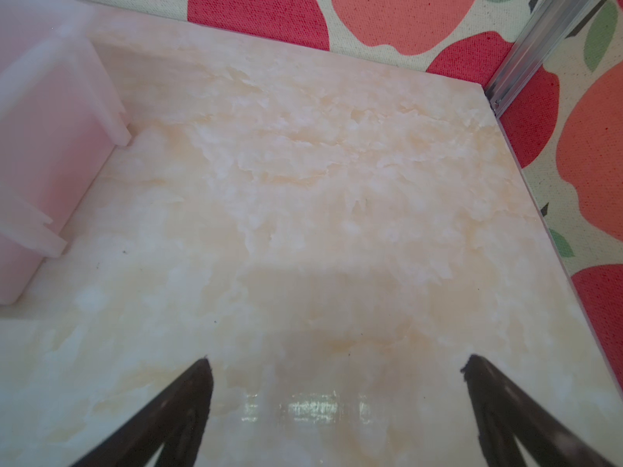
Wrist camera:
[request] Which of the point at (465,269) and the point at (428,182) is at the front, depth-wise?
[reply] The point at (465,269).
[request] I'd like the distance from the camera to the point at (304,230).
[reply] 8.3 inches.
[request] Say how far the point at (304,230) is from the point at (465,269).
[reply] 5.5 inches.
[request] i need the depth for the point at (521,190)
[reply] 10.2 inches.
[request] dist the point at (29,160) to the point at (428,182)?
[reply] 11.1 inches.
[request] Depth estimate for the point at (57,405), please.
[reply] 5.9 inches.
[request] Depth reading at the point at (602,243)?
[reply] 9.6 inches.
